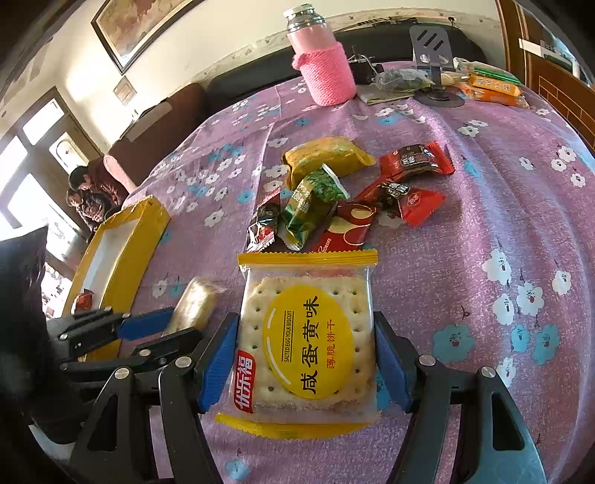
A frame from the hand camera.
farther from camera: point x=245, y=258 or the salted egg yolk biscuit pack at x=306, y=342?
point x=245, y=258
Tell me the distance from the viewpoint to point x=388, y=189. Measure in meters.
0.150
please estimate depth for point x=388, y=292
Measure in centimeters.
12.8
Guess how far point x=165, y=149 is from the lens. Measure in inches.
46.9
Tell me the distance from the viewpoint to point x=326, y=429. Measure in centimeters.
7.7
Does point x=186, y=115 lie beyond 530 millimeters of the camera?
yes
